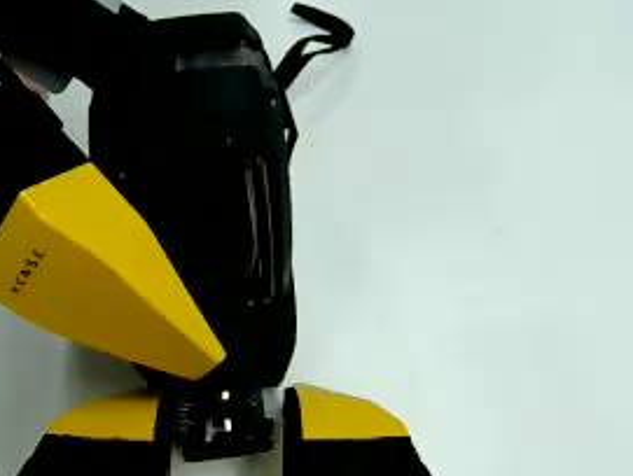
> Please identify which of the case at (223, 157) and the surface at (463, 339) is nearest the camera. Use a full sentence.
Comparing the case at (223, 157) and the surface at (463, 339), the smaller distance from the camera belongs to the case at (223, 157).
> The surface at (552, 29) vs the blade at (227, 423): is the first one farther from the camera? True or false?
true
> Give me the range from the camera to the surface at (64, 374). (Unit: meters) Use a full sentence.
The camera sees the surface at (64, 374) at a depth of 0.146m.
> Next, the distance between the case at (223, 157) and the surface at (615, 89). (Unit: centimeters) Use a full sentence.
A string stretched from the case at (223, 157) to the surface at (615, 89) would measure 27.2cm.
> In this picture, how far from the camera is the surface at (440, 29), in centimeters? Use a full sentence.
In this image, the depth of the surface at (440, 29) is roughly 29.9cm.
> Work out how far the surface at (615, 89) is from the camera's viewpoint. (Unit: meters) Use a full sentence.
The surface at (615, 89) has a depth from the camera of 0.261m.
